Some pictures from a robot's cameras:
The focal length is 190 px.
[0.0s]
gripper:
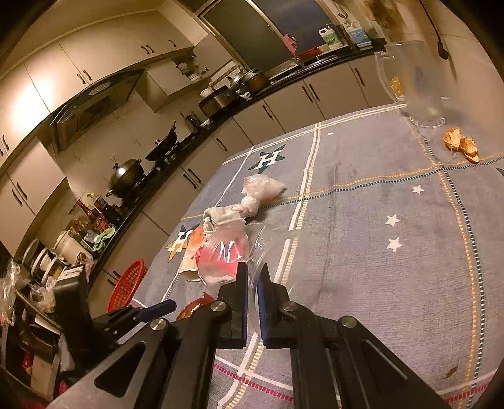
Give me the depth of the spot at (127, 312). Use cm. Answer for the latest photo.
20 cm, roughly.

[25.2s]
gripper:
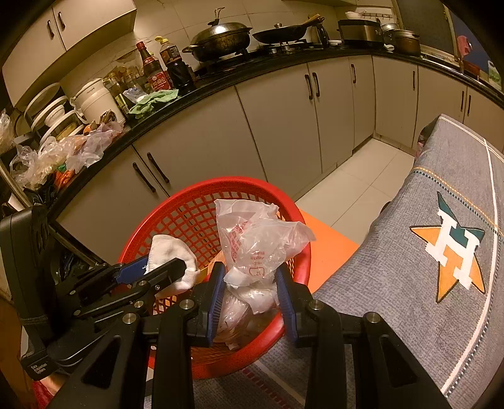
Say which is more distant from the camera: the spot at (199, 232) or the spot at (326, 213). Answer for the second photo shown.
The spot at (326, 213).

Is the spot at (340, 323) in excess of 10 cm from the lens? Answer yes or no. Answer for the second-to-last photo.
No.

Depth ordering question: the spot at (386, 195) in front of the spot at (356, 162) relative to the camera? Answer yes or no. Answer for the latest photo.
Yes.

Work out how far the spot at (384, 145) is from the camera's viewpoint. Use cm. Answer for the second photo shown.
120 cm or so.

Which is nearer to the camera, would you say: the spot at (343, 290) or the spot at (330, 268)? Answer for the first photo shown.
Closer: the spot at (343, 290)

